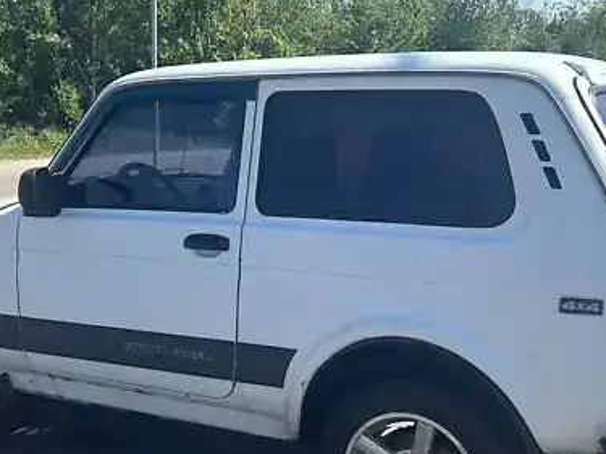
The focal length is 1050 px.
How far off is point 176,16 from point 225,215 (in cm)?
2365

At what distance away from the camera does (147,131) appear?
14.7 ft

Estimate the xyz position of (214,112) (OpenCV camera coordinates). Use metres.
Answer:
(-0.36, -0.47, 4.29)

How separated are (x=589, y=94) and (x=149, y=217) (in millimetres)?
1786

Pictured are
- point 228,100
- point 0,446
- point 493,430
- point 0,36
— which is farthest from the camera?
point 0,36

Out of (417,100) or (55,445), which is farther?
(55,445)

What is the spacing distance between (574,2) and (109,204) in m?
44.2

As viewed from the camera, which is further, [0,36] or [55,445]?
[0,36]

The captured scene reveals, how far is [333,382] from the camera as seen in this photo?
3971 mm

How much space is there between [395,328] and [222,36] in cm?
2478

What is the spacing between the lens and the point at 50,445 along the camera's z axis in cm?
524

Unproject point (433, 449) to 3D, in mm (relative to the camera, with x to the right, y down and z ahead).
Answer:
(474, 810, 3789)

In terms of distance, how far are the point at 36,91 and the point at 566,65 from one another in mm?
26040

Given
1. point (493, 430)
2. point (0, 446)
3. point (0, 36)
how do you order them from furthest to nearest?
point (0, 36) → point (0, 446) → point (493, 430)

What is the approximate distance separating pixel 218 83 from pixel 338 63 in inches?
20.8

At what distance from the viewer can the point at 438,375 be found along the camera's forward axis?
374 cm

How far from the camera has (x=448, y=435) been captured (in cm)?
368

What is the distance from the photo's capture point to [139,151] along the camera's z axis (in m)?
4.50

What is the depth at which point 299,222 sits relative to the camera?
399 cm

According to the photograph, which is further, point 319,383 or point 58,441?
point 58,441

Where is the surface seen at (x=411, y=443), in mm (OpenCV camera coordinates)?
(396, 793, 3817)

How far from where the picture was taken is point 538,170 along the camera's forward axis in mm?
3592

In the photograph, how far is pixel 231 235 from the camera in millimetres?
4102
